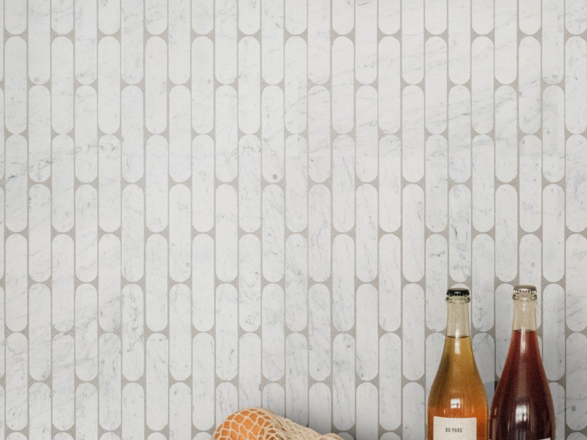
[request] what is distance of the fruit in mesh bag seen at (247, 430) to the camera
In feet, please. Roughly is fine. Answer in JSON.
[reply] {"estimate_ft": 6}
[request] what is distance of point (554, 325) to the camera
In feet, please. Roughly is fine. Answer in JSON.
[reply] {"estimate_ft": 6}
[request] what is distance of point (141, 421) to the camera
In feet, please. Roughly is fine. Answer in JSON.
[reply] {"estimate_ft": 6}
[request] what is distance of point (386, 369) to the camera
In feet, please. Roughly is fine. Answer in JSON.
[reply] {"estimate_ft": 6}
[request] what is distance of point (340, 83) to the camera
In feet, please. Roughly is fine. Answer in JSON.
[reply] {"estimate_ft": 6}
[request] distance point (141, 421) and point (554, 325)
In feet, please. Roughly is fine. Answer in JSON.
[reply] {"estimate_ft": 2}
